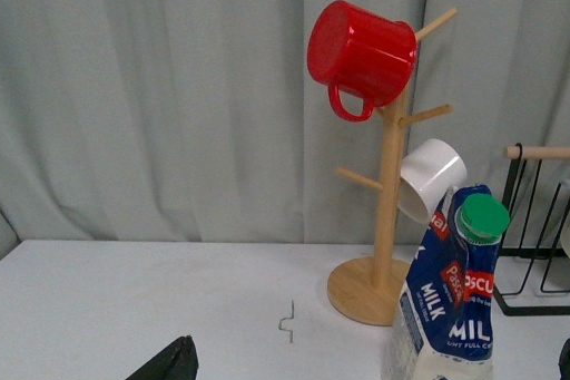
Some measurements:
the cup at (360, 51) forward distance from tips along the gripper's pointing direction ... 300 millimetres.
